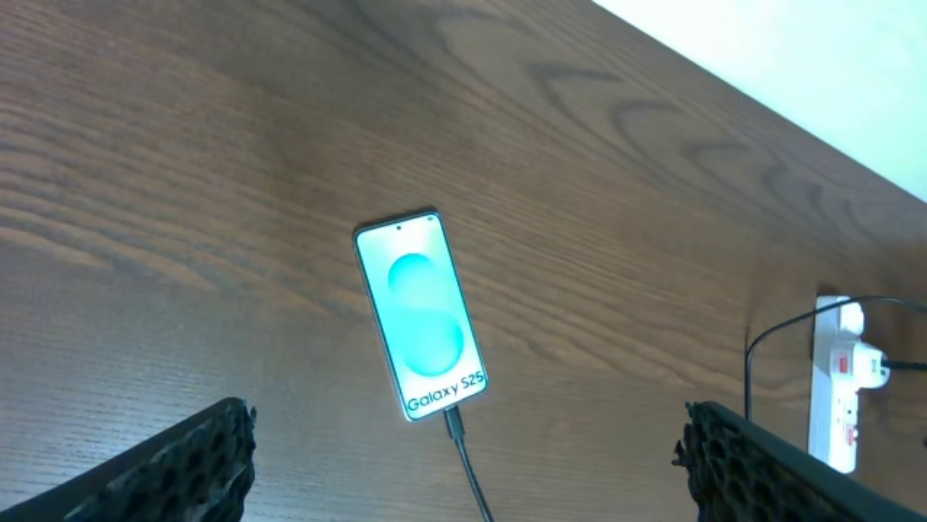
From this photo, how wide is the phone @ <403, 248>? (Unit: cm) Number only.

6.7

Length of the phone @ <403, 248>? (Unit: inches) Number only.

5.8

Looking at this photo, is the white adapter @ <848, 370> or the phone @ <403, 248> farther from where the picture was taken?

white adapter

